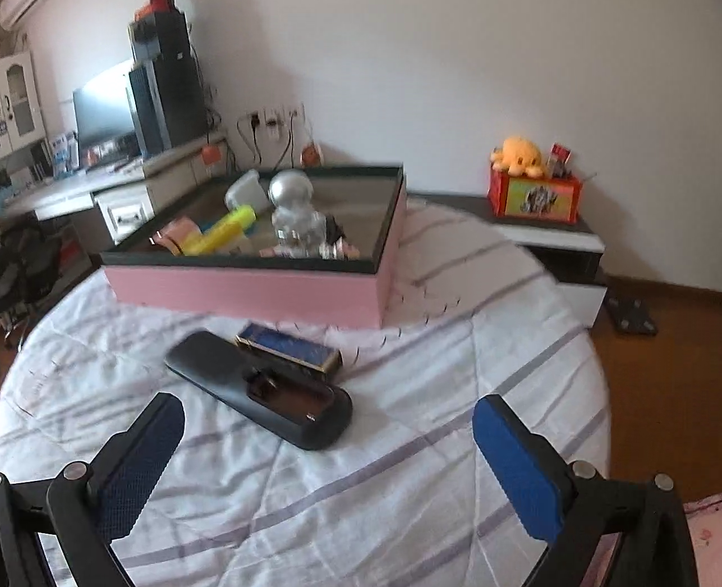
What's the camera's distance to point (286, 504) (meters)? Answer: 0.143 meters
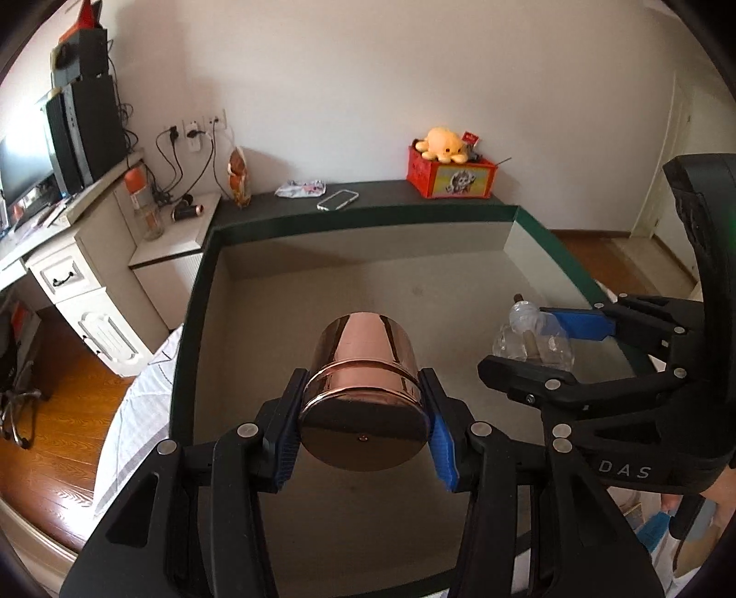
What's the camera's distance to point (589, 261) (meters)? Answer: 1.507 meters
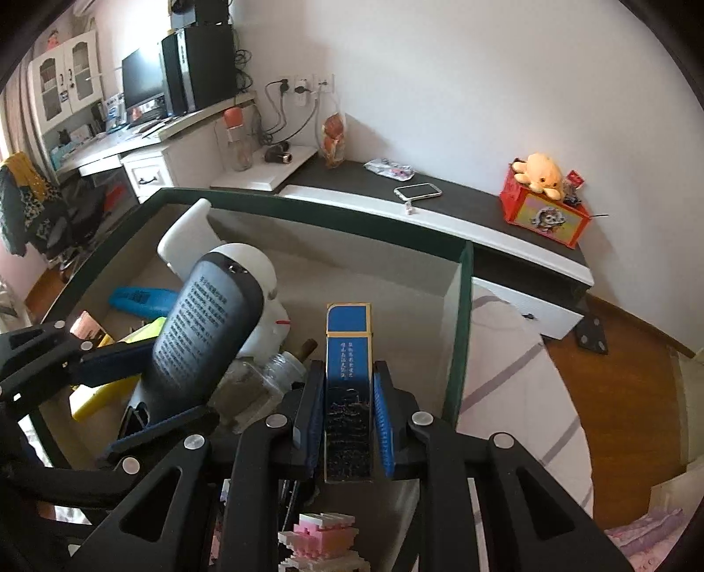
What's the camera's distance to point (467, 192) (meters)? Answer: 0.905 meters
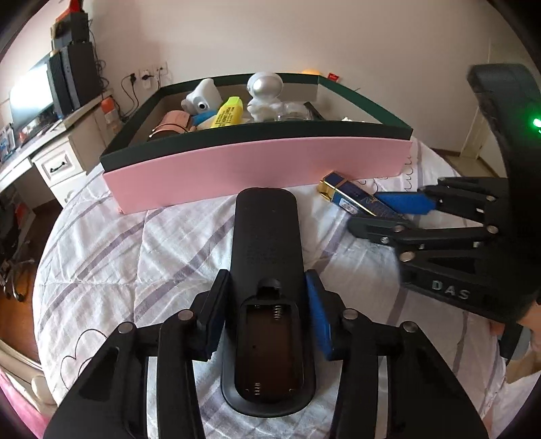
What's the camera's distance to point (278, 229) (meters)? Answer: 0.128 meters
